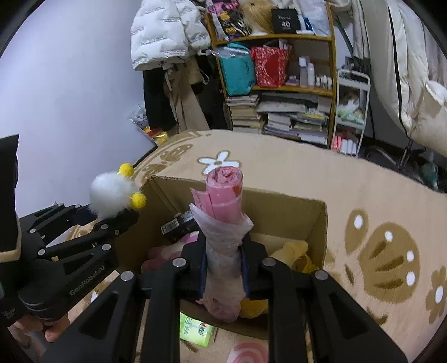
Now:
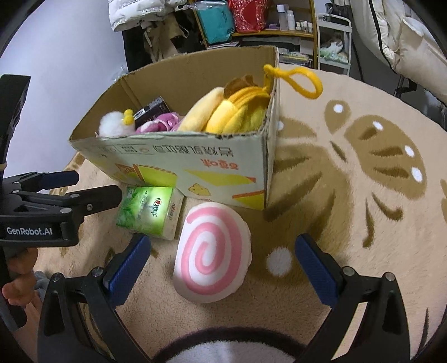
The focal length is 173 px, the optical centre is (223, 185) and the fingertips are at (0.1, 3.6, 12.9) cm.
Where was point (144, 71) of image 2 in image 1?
[180, 182]
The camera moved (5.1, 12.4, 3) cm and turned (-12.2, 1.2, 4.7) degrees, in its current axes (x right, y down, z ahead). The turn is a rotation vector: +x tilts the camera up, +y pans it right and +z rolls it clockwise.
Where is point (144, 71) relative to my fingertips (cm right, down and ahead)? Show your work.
In image 1: (180, 182)
Lens distortion: too large to triangulate
Depth by eye ≈ 19.7 cm
Right of the camera ≈ -11.7 cm
Down from the camera ≈ -17.1 cm
Offset = (right, down, depth) − fingertips = (-11.7, -17.1, 19.7) − (0.1, 3.6, 12.9) = (-11.8, -20.7, 6.8) cm
Between the fingers? no
